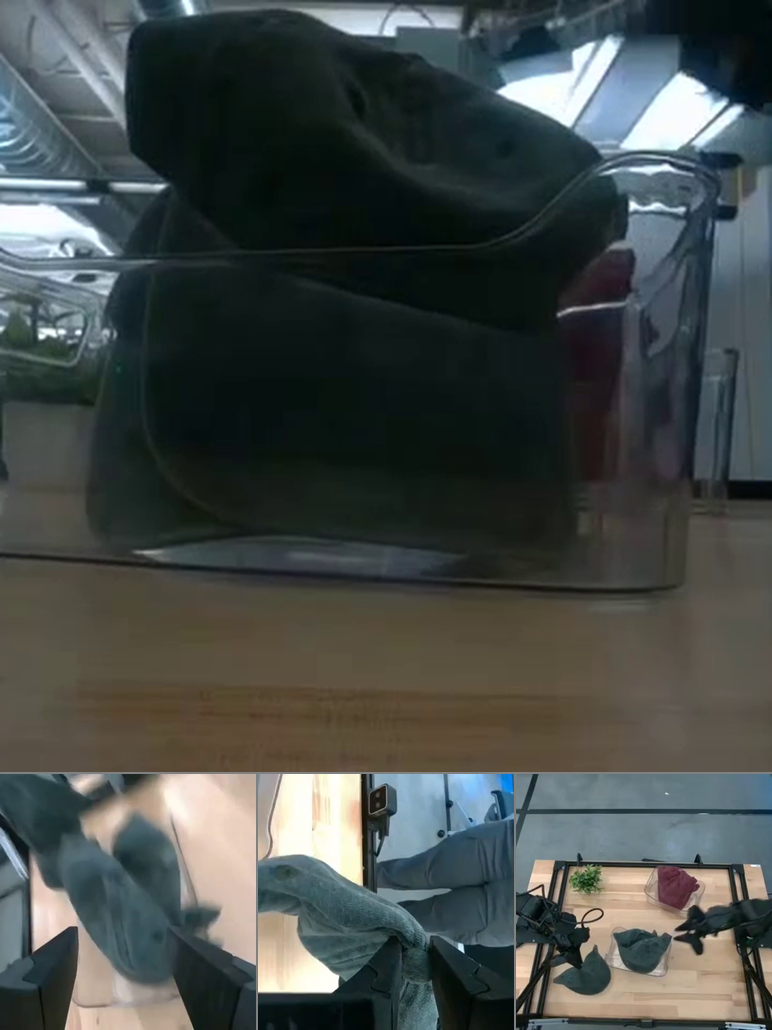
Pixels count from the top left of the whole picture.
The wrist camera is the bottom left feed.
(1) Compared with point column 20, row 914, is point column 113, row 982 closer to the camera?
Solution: yes
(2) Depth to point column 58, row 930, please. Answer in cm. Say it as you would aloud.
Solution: forty-seven centimetres
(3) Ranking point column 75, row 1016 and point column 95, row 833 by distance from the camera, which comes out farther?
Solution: point column 95, row 833
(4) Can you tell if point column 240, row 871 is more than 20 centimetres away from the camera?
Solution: yes
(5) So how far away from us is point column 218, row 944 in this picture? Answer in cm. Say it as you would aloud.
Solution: thirty-four centimetres
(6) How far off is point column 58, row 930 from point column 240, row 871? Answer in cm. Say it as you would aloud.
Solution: thirty-five centimetres
